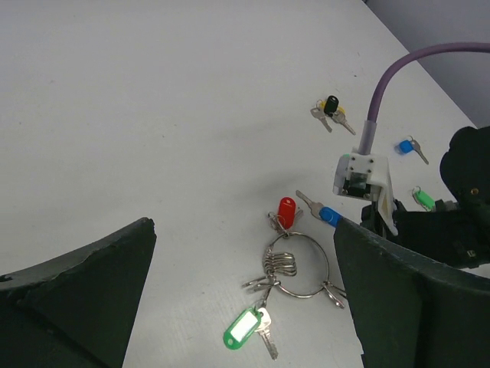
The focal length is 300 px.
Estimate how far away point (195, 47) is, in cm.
51.5
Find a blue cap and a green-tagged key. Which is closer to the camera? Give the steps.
Blue cap: at (329, 215), depth ~ 41.8 cm
Green-tagged key: at (237, 333), depth ~ 31.6 cm
Compare the depths: 31.6 < 41.8
Closer: green-tagged key
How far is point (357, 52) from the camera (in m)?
0.652
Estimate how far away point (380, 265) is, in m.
0.098
